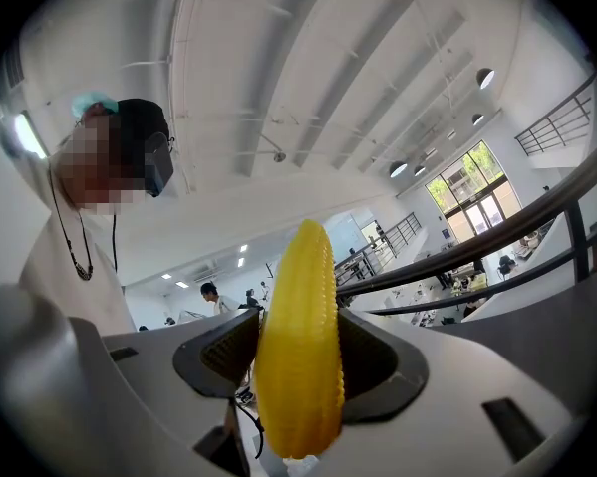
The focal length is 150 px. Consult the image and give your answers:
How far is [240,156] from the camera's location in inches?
104.03

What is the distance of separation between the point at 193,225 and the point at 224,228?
0.563 meters

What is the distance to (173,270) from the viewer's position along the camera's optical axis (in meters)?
2.083

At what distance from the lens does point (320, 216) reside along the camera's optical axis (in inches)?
144.26

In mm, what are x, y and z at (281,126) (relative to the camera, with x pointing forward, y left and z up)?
(2461, 319, 2100)

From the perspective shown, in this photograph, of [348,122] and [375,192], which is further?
[375,192]

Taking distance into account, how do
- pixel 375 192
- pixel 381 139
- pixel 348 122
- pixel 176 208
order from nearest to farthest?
pixel 176 208 → pixel 348 122 → pixel 381 139 → pixel 375 192

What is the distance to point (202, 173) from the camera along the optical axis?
2.478 metres

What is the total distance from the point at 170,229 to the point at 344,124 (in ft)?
13.476

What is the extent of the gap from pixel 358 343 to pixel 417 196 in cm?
748.3

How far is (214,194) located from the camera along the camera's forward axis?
2723mm

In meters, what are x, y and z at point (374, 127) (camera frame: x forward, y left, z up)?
(2.918, -1.800, 2.651)

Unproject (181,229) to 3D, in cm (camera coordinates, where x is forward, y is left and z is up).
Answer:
(225.9, 203.7, 16.3)

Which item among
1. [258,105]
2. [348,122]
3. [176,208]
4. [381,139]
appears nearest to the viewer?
[258,105]

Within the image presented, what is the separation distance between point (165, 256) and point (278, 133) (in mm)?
2980

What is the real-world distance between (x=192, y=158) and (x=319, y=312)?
10.117 feet

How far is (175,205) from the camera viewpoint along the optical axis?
233.3 cm

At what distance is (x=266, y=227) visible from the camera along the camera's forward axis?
294.8 centimetres

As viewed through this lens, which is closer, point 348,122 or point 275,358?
point 275,358

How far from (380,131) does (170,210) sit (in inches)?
198.95

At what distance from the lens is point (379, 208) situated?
4918 millimetres

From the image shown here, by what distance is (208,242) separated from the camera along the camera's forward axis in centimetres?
239.4

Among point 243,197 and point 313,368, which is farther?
point 243,197
